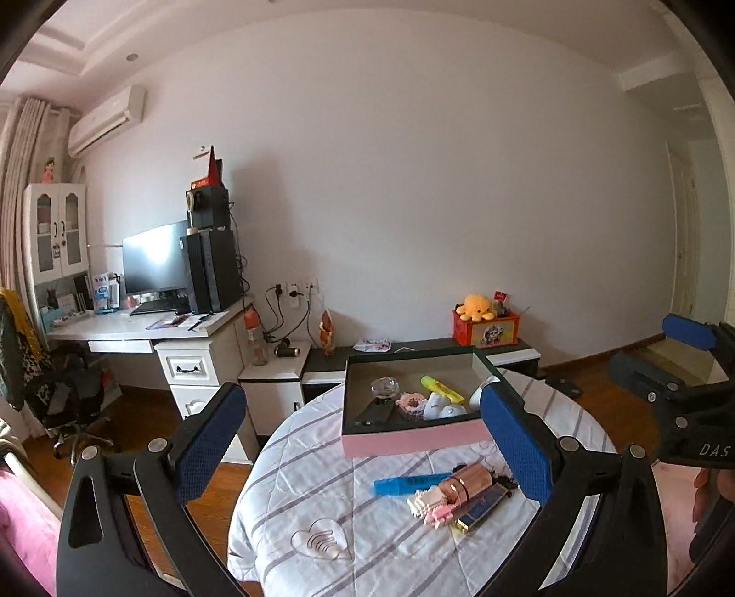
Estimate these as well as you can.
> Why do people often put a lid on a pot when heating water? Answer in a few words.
to make it boil faster
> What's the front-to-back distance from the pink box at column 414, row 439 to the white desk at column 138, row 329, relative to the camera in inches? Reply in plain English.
The extra depth of the white desk at column 138, row 329 over the pink box at column 414, row 439 is 24.6 in.
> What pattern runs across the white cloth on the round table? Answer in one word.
Stripes
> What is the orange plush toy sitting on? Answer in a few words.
a red box
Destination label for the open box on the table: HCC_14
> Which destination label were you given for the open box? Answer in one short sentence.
The destination label for the open box is HCC_14.
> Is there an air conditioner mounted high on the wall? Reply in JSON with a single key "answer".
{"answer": "yes"}
